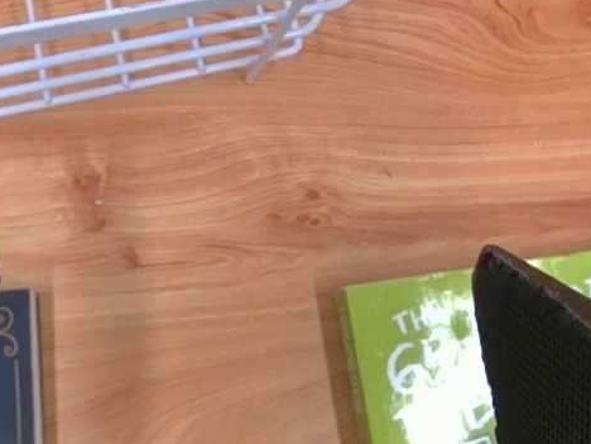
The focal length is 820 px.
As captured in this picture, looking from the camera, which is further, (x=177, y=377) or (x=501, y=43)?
(x=501, y=43)

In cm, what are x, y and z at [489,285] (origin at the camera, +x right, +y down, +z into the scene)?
(3.2, 1.0, 14.2)

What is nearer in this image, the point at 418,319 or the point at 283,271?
the point at 418,319

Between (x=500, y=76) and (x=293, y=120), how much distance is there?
0.318 ft

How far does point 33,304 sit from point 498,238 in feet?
0.623

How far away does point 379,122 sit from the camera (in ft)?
1.162

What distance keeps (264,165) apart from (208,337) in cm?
7.4

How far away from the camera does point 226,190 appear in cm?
33.6

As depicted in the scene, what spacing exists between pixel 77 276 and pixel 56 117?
0.220ft

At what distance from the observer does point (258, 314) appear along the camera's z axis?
12.91 inches

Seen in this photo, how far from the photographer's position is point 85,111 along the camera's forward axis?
0.334 m

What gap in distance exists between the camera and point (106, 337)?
31.6 centimetres

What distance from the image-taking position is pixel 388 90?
358 millimetres

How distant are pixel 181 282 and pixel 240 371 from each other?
41mm

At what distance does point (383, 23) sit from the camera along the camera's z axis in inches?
14.38

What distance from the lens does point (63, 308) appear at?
0.315 m

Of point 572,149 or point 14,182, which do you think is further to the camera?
point 572,149

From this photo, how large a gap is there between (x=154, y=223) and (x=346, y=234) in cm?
7.9

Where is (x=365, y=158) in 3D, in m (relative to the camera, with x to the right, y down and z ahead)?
(0.029, -0.027, 0.350)

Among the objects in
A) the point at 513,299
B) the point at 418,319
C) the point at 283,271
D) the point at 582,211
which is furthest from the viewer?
the point at 582,211

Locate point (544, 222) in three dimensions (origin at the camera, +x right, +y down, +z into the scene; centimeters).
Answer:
(10.5, -0.1, 35.7)

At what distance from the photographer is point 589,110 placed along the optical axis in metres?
0.372

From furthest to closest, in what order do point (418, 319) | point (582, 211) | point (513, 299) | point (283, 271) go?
point (582, 211)
point (283, 271)
point (418, 319)
point (513, 299)
